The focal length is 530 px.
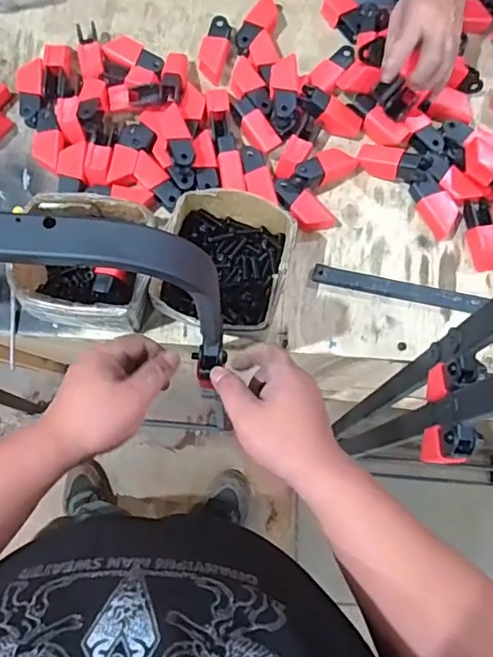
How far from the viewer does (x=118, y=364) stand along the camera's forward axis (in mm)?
447

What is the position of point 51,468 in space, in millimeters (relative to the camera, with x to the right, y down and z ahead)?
(-145, 104, 389)

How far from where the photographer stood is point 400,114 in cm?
66.9

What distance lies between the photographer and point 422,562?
0.362 m

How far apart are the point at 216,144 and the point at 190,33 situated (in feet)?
0.647

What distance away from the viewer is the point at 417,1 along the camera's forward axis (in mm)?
607

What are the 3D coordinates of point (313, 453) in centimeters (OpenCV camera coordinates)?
(5.2, 9.7, 41.7)

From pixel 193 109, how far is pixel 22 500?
1.695 ft

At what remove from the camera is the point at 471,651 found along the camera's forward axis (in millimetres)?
323

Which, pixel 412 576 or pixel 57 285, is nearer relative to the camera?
pixel 412 576

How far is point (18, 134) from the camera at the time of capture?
2.259 ft

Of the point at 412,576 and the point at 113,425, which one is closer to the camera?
the point at 412,576

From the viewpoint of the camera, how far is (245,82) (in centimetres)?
69.6

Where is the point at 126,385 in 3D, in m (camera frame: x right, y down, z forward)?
(-0.098, 0.046, 0.428)

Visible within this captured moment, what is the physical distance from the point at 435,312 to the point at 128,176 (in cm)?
41.8

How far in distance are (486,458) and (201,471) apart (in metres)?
0.733

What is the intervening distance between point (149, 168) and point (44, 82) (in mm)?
191

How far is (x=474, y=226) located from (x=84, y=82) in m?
0.530

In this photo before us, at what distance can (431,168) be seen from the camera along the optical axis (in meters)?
0.689

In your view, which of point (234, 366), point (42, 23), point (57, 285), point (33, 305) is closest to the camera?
point (234, 366)

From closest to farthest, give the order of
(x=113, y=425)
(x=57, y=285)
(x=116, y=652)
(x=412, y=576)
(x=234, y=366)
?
(x=116, y=652) < (x=412, y=576) < (x=113, y=425) < (x=234, y=366) < (x=57, y=285)

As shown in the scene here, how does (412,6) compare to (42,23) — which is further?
(42,23)

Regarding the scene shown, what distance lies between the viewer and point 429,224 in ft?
2.259
